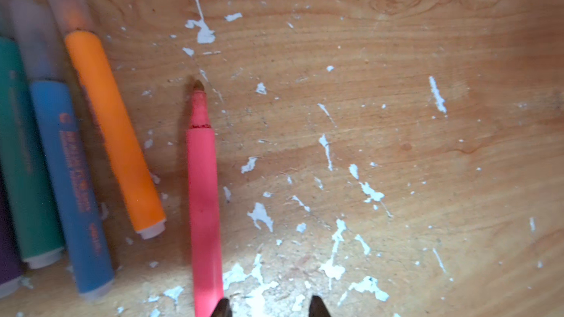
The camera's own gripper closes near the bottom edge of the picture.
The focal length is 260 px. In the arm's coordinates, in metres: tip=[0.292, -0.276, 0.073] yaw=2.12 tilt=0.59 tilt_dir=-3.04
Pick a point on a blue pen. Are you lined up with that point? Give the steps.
Blue pen: at (71, 190)
Going straight down, the gripper lands at: (234, 263)
Offset right in the image ≈ -0.079 m
Offset up in the image ≈ 0.042 m
Image right, in the arm's axes = (cos(yaw), sin(yaw)) = (cos(2.12), sin(2.12)) = (-0.522, 0.853)
Image up, in the arm's axes = (-sin(yaw), cos(yaw)) = (-0.853, -0.522)
Move = offset right × image right + offset up × image up = -0.079 × (-0.522, 0.853) + 0.042 × (-0.853, -0.522) = (0.005, -0.089) m
Target = tip + move = (0.292, -0.276) + (0.005, -0.089) = (0.297, -0.365) m
Length of the move = √(0.005² + (-0.089)²) = 0.089 m
Lined up (within 0.02 m)? 0.089 ≥ 0.02, so no
